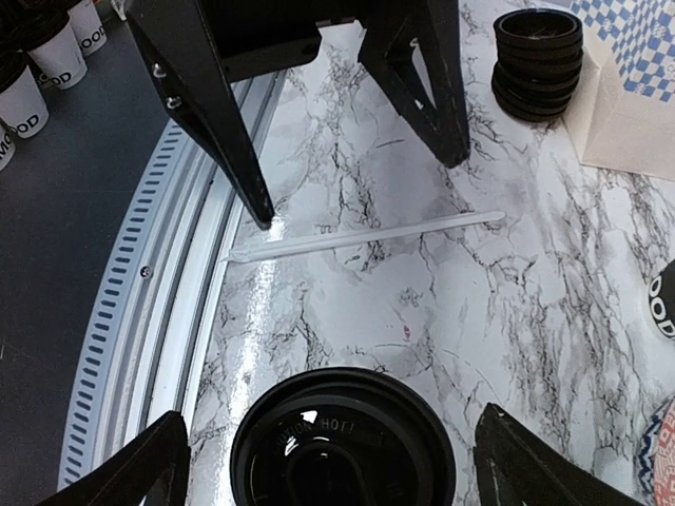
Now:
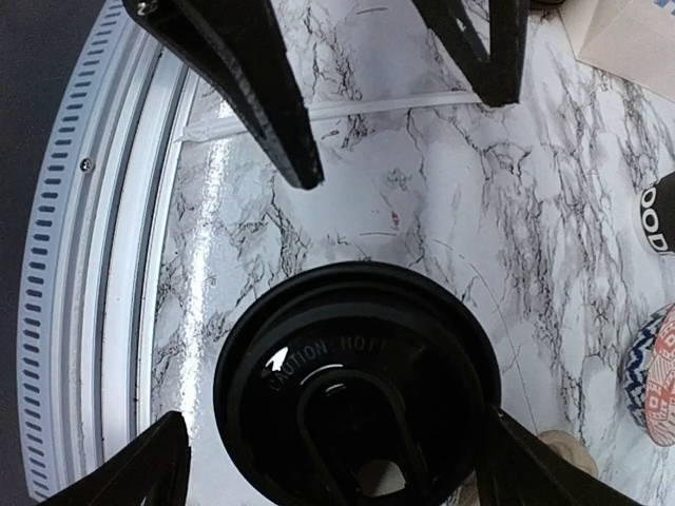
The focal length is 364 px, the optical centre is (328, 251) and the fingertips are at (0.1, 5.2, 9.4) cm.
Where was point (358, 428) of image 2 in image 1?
[329, 490]
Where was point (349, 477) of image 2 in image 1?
out of view
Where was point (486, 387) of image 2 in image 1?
[438, 471]
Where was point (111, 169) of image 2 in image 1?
[166, 278]
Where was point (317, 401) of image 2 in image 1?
[302, 463]
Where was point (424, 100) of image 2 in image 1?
[435, 224]
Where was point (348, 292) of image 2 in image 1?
[336, 388]
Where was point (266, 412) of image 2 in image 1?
[263, 471]
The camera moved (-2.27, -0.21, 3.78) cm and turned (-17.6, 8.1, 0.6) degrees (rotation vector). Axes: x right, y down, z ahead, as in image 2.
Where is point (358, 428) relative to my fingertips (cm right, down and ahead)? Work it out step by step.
Match in image 1: (329, 490)
Lens distortion: too large to triangulate
Depth ~ 8.8 cm
Right of the camera ~ 0.8 cm
Down from the camera ~ 4.7 cm
From the fingertips = (right, down, depth) - fingertips = (0.8, 4.7, 8.8) - (0.1, 5.2, 9.4) = (0.7, -0.5, -0.6) cm
Between the fingers? yes
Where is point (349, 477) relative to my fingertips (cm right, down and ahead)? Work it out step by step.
Match in image 1: out of view, so can't triangulate
Depth ~ 8.8 cm
Right of the camera ~ 0.6 cm
Down from the camera ~ 6.3 cm
From the fingertips = (right, down, depth) - fingertips = (0.6, 6.3, 8.8) - (0.1, 5.2, 9.4) = (0.5, 1.1, -0.6) cm
Between the fingers? yes
